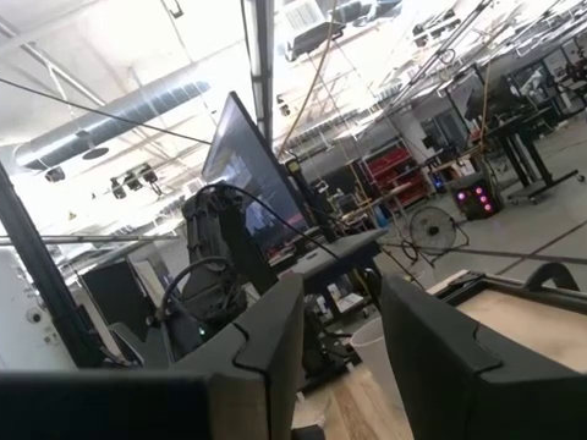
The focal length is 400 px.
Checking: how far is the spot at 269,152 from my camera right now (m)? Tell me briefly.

1.07 metres or so.

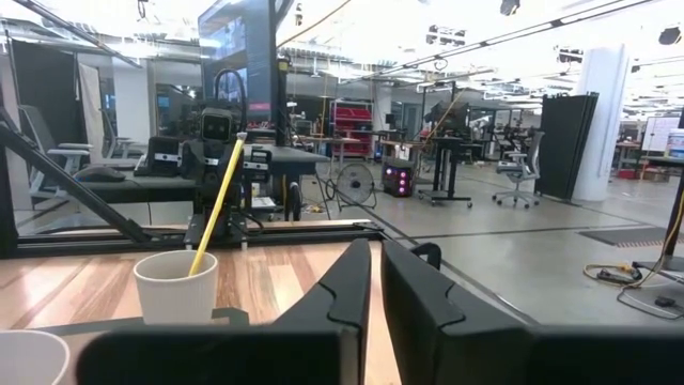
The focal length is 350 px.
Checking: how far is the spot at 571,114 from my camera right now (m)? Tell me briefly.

5.02 metres or so.

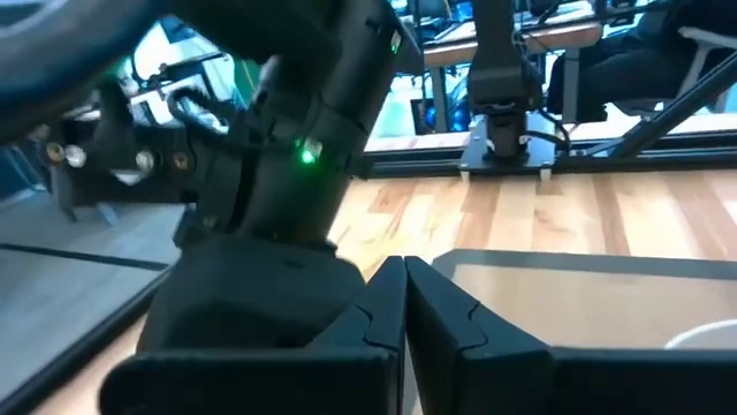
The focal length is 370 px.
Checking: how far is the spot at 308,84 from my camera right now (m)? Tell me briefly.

0.16 metres or so.

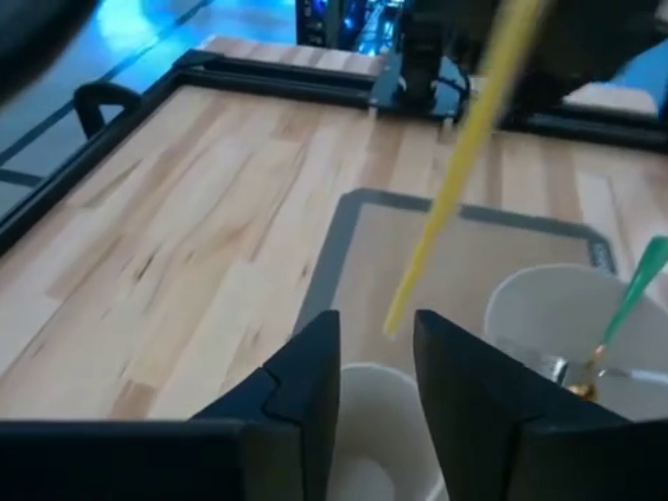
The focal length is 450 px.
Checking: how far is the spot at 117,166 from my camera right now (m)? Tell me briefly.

0.57 metres or so.

